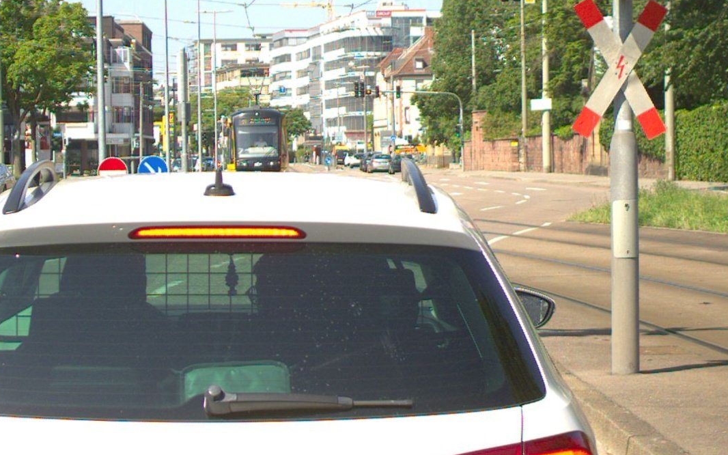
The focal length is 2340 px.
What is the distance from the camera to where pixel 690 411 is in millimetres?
12023

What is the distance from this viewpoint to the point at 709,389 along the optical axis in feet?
43.4

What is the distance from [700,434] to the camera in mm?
11192

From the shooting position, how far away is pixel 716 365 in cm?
1450

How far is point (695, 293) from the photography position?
71.3 feet

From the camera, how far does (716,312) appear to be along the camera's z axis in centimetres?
1900

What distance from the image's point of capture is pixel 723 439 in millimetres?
10894

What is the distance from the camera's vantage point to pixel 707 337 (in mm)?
16985

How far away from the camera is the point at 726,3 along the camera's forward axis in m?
61.4
